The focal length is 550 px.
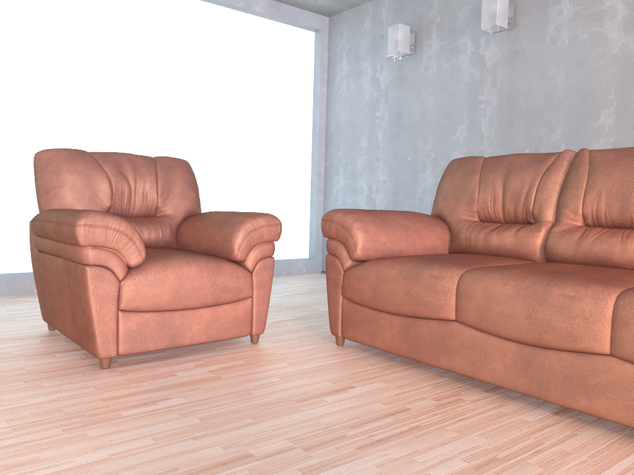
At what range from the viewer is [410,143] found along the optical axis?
4.50 m

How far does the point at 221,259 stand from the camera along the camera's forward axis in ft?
8.18

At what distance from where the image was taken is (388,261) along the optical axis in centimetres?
237

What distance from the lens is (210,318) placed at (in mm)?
2419

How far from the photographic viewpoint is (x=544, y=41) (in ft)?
11.8

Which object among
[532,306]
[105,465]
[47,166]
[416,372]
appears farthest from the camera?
[47,166]

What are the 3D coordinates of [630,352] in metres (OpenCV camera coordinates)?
(0.90, 0.33, 1.58)

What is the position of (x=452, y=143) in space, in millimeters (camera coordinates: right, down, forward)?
(1033, -718, 4174)

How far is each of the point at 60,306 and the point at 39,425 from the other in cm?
91

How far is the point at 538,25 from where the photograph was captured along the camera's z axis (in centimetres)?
363

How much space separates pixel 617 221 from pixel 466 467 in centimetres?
138

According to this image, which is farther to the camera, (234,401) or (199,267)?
(199,267)

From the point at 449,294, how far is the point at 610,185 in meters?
0.88

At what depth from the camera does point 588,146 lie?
339 centimetres

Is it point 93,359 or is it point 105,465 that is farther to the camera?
point 93,359

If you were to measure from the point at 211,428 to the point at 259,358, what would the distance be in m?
0.75

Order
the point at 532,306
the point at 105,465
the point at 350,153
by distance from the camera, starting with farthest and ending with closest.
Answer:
1. the point at 350,153
2. the point at 532,306
3. the point at 105,465

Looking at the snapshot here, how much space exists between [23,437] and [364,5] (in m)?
4.44

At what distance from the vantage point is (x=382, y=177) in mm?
4749

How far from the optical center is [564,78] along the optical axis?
3493 millimetres

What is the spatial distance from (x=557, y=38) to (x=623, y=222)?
178 centimetres

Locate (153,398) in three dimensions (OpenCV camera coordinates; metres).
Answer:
(-0.55, 0.55, 1.86)
